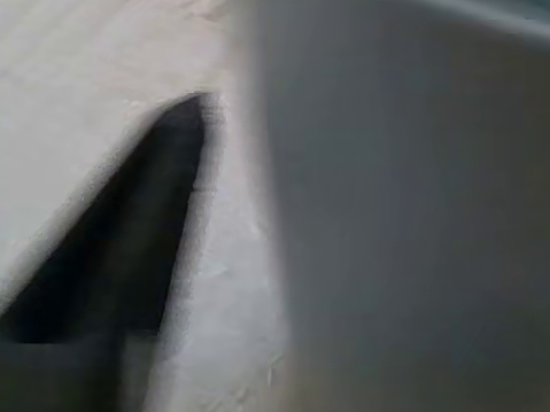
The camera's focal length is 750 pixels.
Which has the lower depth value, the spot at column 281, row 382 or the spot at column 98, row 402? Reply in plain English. In the depth comparison of the spot at column 281, row 382 and the spot at column 98, row 402, the closer one is the spot at column 98, row 402.
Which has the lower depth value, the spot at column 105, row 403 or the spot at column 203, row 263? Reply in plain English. In the depth comparison of the spot at column 105, row 403 and the spot at column 203, row 263, the closer one is the spot at column 105, row 403.
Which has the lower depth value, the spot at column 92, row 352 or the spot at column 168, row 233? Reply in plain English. In the depth comparison of the spot at column 92, row 352 and the spot at column 168, row 233, the closer one is the spot at column 92, row 352.
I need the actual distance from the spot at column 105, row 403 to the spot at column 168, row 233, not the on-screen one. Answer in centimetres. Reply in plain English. Straight-line distance, the spot at column 105, row 403 to the spot at column 168, row 233: 2.6 cm.
